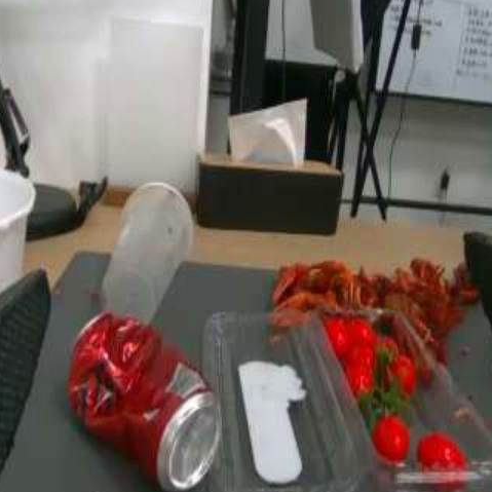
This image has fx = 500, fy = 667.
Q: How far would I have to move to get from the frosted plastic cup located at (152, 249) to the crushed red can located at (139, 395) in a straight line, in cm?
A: Around 18.0 centimetres
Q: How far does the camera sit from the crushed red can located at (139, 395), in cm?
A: Around 37.1 centimetres
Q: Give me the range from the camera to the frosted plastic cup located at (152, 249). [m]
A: Around 0.535 metres
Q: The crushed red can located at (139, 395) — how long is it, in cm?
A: Around 13.5 centimetres
